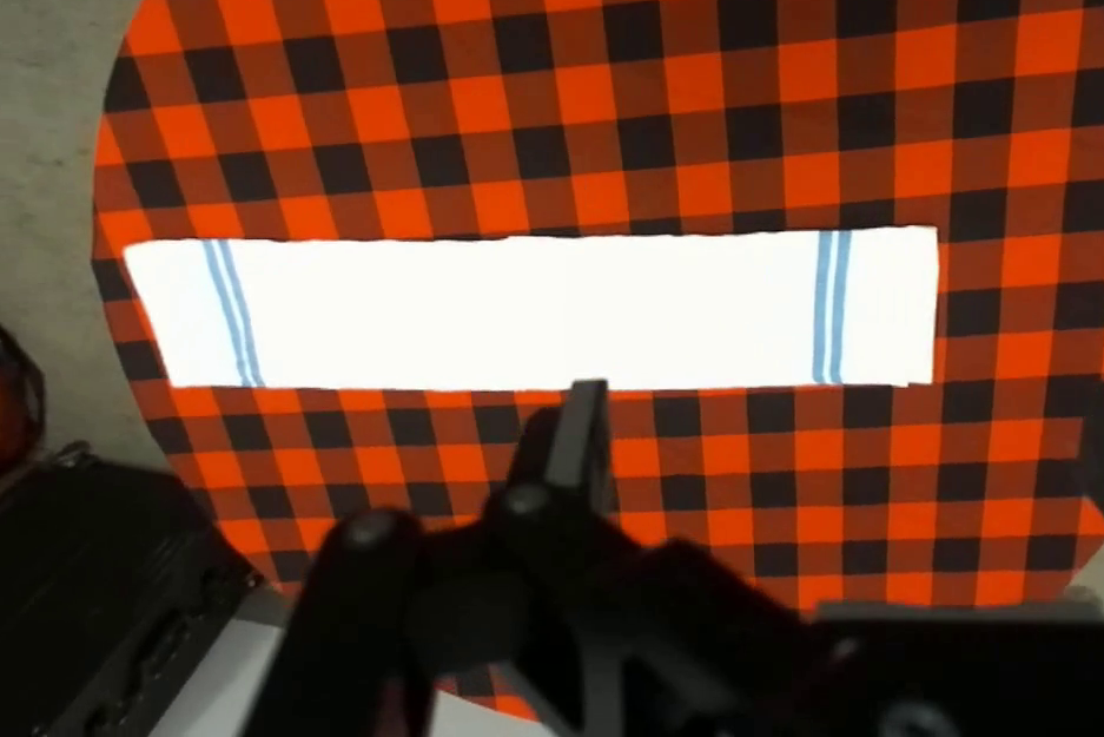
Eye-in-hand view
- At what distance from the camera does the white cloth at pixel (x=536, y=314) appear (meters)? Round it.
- 0.72 meters
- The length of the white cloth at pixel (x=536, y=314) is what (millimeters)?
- 670 millimeters
